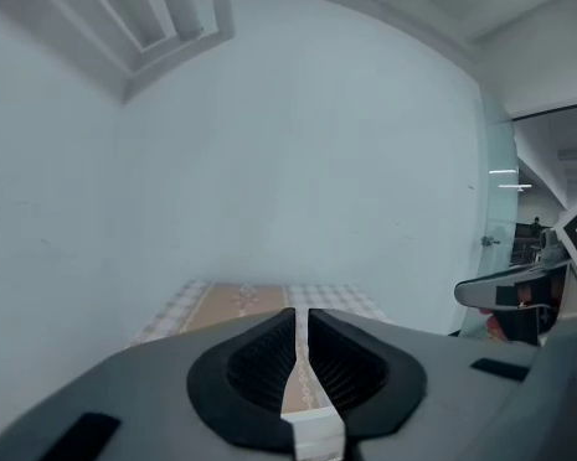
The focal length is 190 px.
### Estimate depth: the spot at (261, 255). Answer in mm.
884 mm

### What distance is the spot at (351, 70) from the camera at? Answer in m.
0.804 m

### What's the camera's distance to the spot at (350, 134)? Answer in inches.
33.8 in

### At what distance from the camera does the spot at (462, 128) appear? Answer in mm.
969 mm

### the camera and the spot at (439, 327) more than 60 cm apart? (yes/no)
yes

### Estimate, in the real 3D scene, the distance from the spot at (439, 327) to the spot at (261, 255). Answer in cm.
155.3 cm

